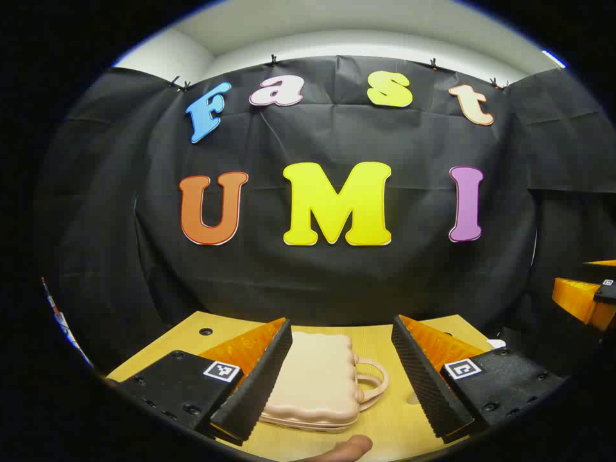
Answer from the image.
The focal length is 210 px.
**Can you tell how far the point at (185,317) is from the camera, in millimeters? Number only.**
761

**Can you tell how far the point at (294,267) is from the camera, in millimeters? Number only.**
683

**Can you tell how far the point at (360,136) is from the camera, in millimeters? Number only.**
603

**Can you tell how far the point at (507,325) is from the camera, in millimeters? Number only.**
500

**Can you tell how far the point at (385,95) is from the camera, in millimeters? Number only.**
558

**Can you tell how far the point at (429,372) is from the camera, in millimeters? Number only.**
55

